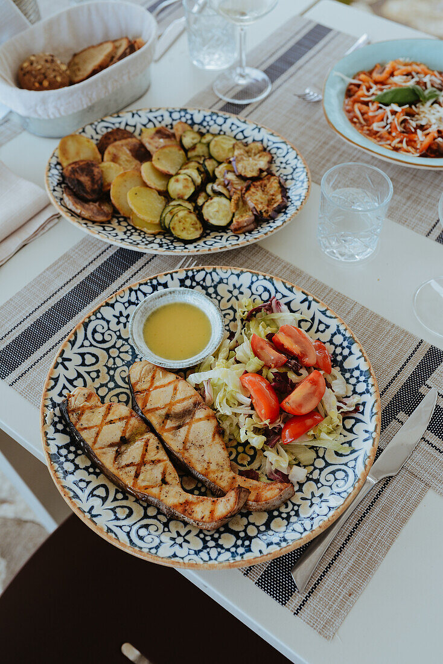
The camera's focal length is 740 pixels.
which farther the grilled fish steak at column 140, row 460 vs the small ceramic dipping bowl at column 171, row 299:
The small ceramic dipping bowl.
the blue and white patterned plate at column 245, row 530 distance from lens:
555 mm.
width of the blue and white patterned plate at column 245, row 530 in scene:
266 mm.
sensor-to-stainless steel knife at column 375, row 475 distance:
585 mm.
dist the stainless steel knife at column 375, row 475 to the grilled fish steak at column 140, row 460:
186 mm.
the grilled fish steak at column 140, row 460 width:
48 mm.
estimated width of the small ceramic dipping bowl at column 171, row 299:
85 mm.
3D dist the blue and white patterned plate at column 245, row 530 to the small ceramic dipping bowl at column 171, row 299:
227 mm.
